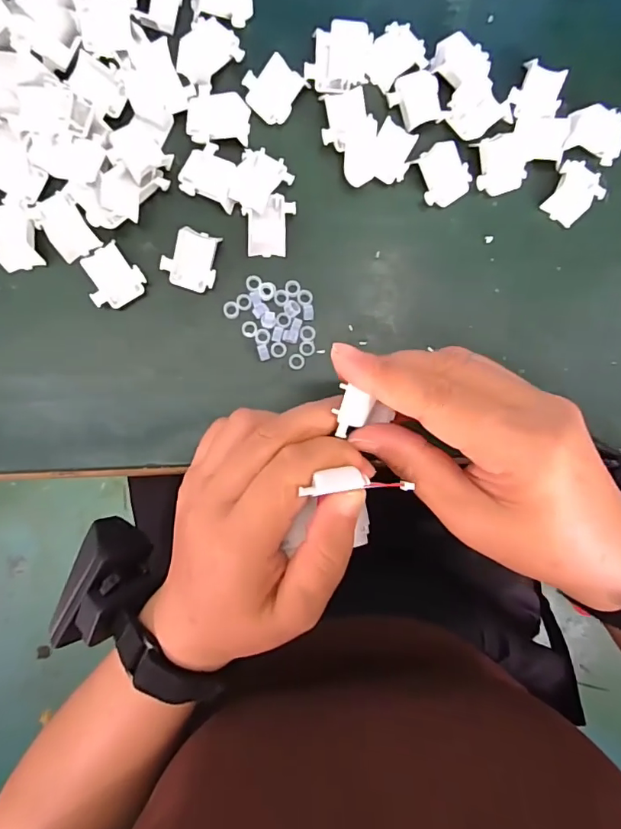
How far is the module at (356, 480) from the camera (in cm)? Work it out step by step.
Opposite edges: (298, 493), (414, 485)
True size ≈ 4.8 cm
Size in pixels = √((414 − 298)² + (493 − 485)²) = 116 px
Focal length ≈ 490 px
Distance = focal length × true size ÷ size in pixels = 490 × 4.8 ÷ 116 = 20.3 cm
